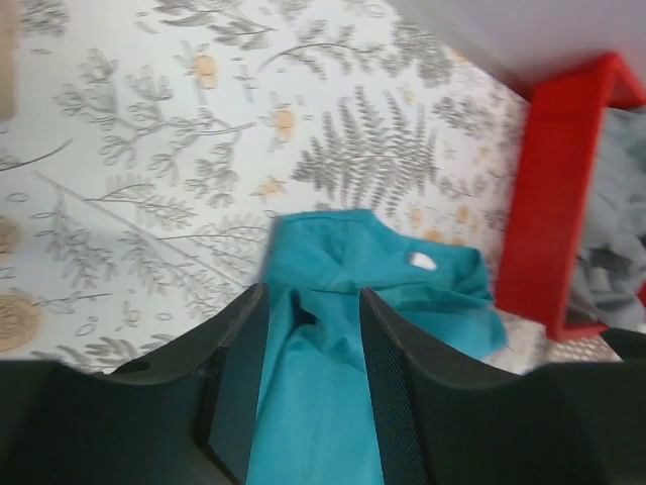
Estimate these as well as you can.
[request] Not the pixel distance, the real one: how far is point [480, 132] from point [335, 315]?
(A) 25.5 centimetres
(B) 53.1 centimetres
(C) 12.2 centimetres
[reply] (A) 25.5 centimetres
[request] Checking: how far is point [367, 112] from point [433, 62]?
(A) 33.4 centimetres
(B) 9.1 centimetres
(C) 64.2 centimetres
(D) 17.4 centimetres
[reply] (B) 9.1 centimetres
[request] What's the z-distance of point [477, 315] from the camera?
(A) 19.5 centimetres
(B) 58.2 centimetres
(C) 11.3 centimetres
(D) 33.7 centimetres
[reply] (D) 33.7 centimetres
[request] depth of point [91, 23]
(A) 40.8 centimetres
(B) 18.2 centimetres
(C) 27.2 centimetres
(D) 12.1 centimetres
[reply] (B) 18.2 centimetres
[request] Which lies at a shorter distance from the camera: point [293, 439] or point [433, 62]?
(A) point [293, 439]
(B) point [433, 62]
[reply] (A) point [293, 439]
[request] how far between point [293, 439] and point [477, 315]
(A) 18.4 centimetres
(B) 58.9 centimetres
(C) 39.9 centimetres
(D) 27.1 centimetres
[reply] (A) 18.4 centimetres
[request] Point [367, 112] is how far from the camera?
(A) 29.6 centimetres
(B) 14.5 centimetres
(C) 123.7 centimetres
(D) 60.5 centimetres
[reply] (A) 29.6 centimetres
[request] Need depth of point [480, 132] from the camera.
(A) 60.1 centimetres
(B) 39.2 centimetres
[reply] (B) 39.2 centimetres
